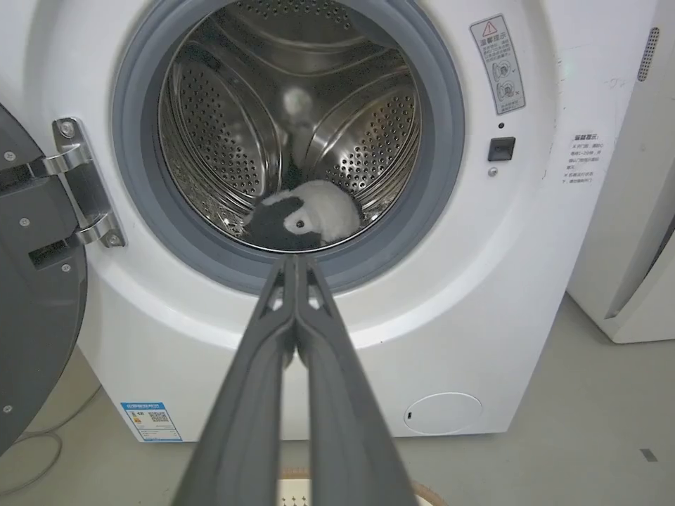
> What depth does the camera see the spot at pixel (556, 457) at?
approx. 56.3 cm
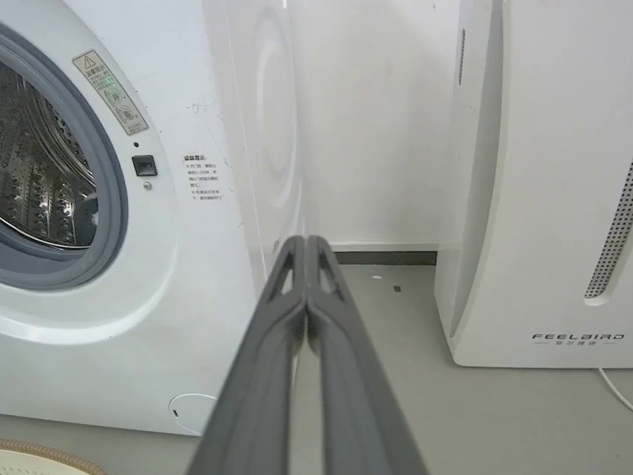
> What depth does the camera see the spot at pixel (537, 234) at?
approx. 51.9 cm
